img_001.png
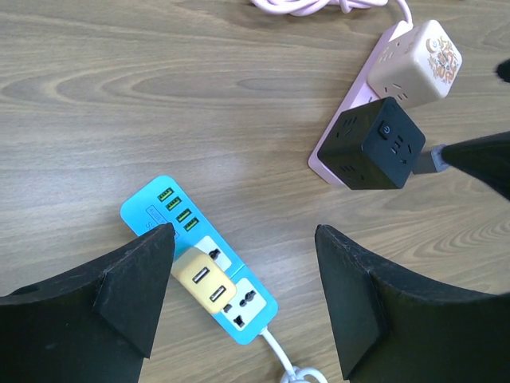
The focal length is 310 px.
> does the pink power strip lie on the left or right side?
right
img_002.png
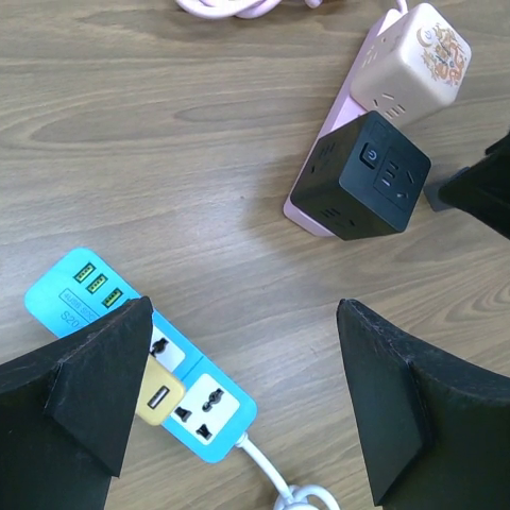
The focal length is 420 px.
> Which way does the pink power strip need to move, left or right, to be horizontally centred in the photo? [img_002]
left
